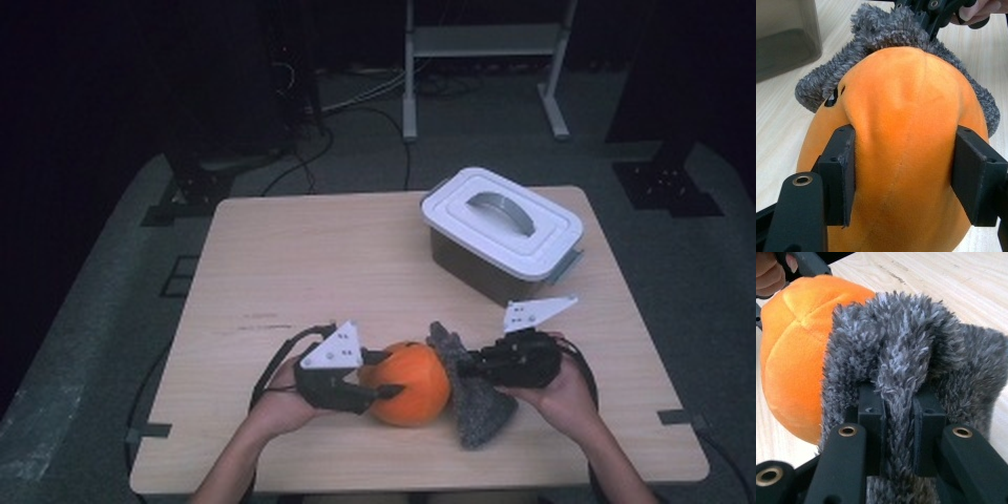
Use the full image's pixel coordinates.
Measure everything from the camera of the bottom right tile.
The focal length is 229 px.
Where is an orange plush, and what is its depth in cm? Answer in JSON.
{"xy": [793, 341], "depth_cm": 12.7}
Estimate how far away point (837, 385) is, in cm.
9.0
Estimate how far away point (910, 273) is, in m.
0.375
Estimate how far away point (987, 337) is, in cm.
9.9
